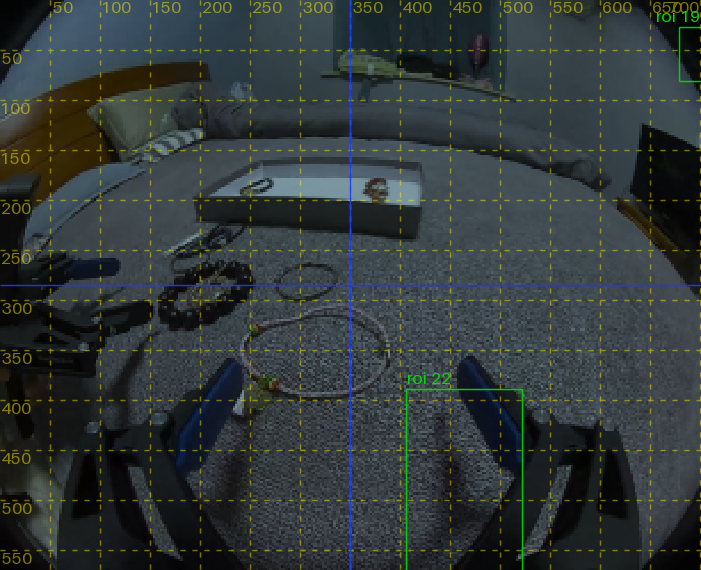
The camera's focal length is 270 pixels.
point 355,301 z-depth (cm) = 19.3
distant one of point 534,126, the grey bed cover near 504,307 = point 534,126
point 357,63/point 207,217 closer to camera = point 207,217
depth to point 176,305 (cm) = 19.7
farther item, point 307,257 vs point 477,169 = point 477,169
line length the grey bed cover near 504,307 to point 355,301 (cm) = 11.4
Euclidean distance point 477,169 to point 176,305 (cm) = 62.5
